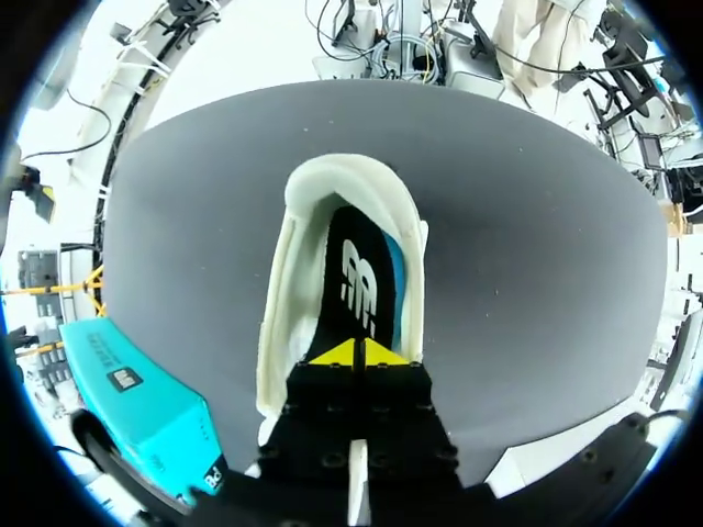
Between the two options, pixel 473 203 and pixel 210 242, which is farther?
pixel 210 242

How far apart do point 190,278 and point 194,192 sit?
0.335ft

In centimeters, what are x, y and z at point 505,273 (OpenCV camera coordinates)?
(13.2, 1.4, 17.5)

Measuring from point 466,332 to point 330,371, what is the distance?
0.150m

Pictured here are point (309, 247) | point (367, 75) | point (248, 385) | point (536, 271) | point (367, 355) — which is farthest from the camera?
point (367, 75)

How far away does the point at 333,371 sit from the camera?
0.078 metres

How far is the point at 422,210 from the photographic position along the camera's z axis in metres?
0.185

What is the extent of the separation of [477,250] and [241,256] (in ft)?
0.718

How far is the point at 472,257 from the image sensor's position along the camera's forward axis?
17.9 centimetres

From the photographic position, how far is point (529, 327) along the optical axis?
0.171 m

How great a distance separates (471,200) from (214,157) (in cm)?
27.7

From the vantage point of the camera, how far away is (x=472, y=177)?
0.584 feet

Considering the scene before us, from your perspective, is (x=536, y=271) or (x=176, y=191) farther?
(x=176, y=191)

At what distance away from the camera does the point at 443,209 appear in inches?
7.18

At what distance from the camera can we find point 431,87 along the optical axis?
181 millimetres

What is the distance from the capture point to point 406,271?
99 millimetres

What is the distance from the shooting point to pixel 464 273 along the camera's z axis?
18.0 centimetres

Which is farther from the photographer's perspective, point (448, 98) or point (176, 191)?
point (176, 191)

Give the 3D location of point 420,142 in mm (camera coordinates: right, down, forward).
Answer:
(57, -104, 184)

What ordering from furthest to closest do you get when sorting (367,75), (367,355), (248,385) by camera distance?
(367,75)
(248,385)
(367,355)

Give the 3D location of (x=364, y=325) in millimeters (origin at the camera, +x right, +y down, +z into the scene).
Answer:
(4, 35, 116)

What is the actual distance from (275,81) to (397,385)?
152.3 centimetres

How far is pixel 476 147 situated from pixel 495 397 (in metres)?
0.250
